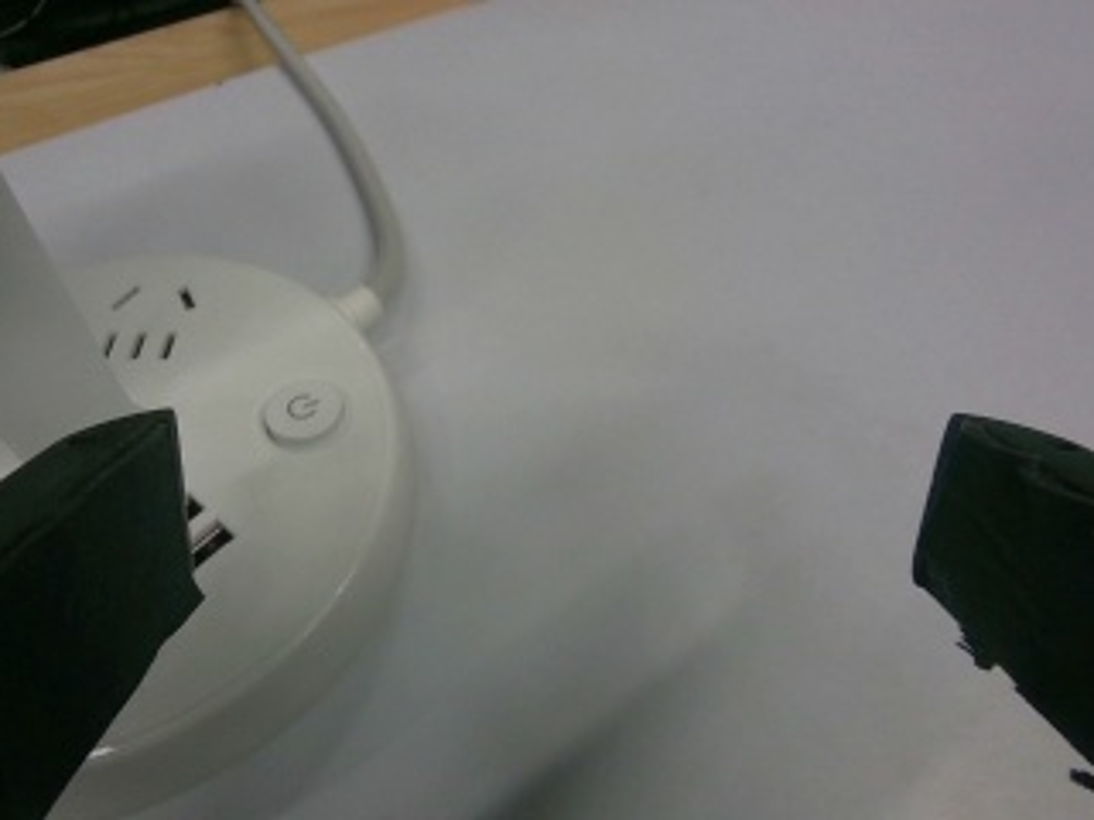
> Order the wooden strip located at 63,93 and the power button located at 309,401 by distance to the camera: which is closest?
power button
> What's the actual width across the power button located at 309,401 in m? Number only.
0.015
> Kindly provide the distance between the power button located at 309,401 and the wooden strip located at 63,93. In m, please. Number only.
0.250
